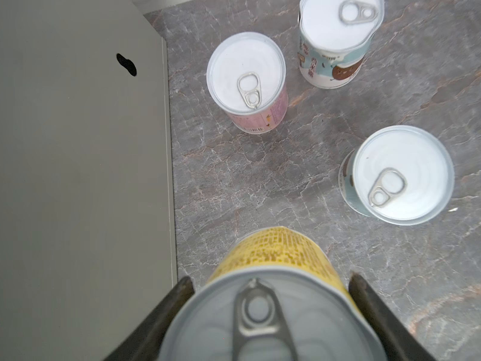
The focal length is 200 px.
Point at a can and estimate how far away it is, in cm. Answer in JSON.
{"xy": [246, 66], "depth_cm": 19.2}
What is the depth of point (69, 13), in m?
0.151
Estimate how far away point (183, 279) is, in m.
0.090
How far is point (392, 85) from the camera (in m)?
0.232
